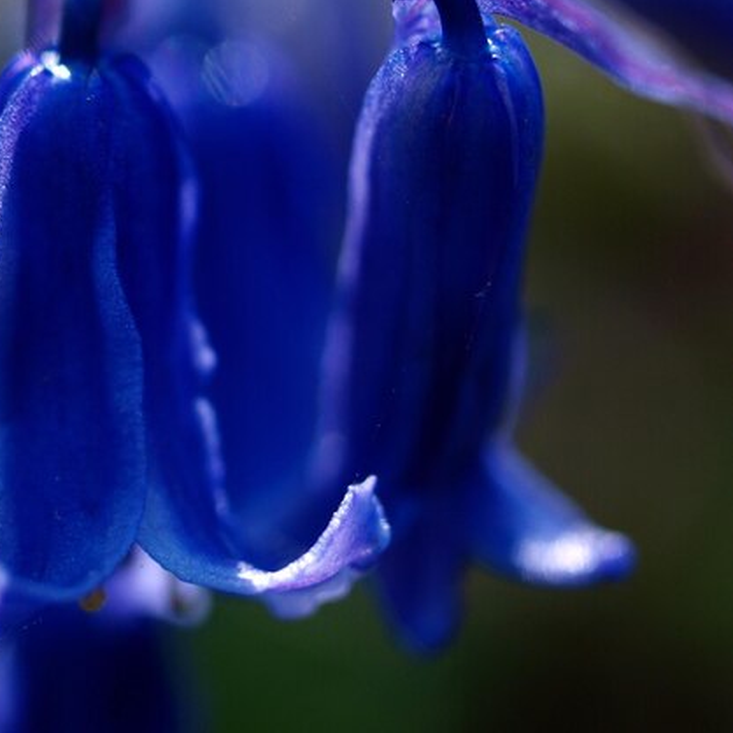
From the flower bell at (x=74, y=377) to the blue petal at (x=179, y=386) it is 0.003 m.
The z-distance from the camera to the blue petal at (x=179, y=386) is 0.081 m.
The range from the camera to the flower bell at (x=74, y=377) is 0.080 m.
